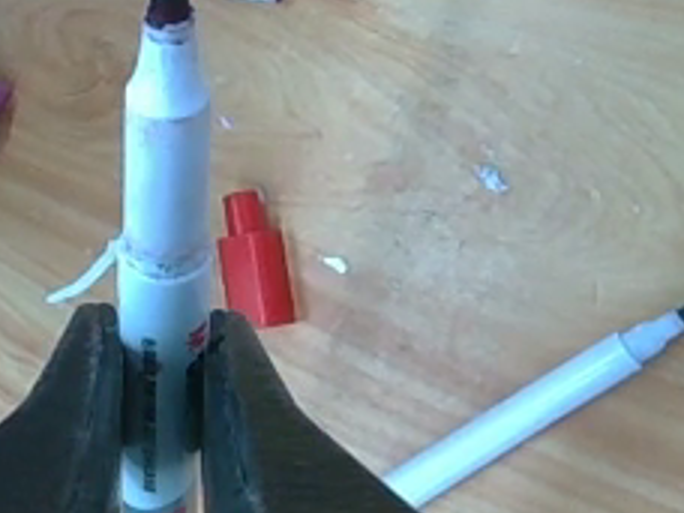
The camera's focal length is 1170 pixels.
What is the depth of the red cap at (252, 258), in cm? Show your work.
Real span ≈ 3.2 cm
Opposite edges: (241, 194), (264, 324)
Span in pixels = √((264 - 241)² + (324 - 194)²) = 132 px
Distance = focal length · real span / span in pixels = 1170 · 3.2 / 132 = 28.4 cm
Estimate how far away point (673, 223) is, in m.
0.243
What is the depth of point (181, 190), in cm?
11.1
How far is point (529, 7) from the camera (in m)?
0.261
